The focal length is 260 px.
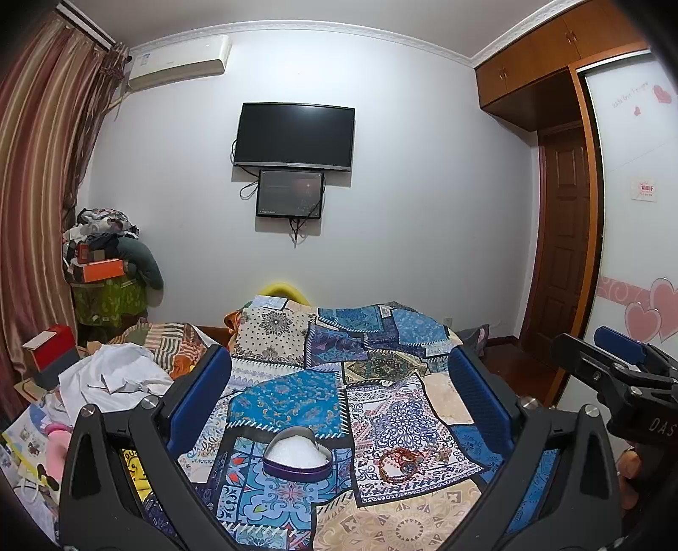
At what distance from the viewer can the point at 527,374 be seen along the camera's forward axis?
4.999ft

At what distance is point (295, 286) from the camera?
167.7 centimetres

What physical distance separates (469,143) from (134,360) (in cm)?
241.8

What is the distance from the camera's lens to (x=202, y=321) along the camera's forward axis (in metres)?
1.62

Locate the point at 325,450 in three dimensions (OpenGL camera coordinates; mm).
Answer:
(-22, -264, -323)

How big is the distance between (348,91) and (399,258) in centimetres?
123.4

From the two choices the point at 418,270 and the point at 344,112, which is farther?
the point at 418,270

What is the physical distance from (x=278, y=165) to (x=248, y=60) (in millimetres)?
937

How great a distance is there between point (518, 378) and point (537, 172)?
5.858ft

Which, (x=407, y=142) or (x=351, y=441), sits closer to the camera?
(x=351, y=441)

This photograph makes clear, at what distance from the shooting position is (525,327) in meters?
1.91

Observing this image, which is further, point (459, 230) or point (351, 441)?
point (459, 230)

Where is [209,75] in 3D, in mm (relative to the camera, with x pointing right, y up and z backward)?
(-945, 1435, -1296)

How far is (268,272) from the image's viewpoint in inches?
64.33

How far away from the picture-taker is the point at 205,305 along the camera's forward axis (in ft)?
5.27

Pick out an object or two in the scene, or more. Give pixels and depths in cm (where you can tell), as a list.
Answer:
- patchwork bedspread (297, 394): 48.4 cm
- purple heart-shaped box (297, 460): 30.2 cm
- TV (295, 136): 143.1 cm
- white cloth (110, 373)

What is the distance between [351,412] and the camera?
0.45 meters

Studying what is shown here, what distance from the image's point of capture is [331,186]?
159.0 cm
